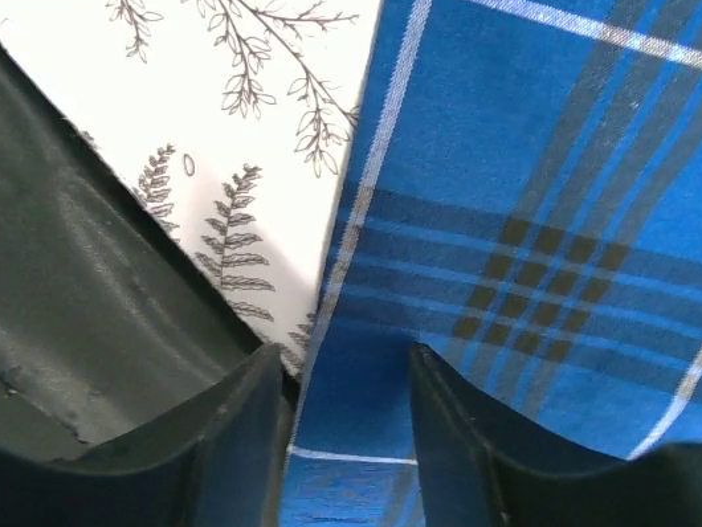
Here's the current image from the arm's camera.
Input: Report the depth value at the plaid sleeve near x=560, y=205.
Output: 12.8 cm.
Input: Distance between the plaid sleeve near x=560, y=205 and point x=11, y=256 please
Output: 13.7 cm.
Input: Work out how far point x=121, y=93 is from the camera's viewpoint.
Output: 11.3 cm.
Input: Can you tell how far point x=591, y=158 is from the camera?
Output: 12.3 cm.
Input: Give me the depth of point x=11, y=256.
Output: 12.9 cm.
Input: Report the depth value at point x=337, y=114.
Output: 11.9 cm.
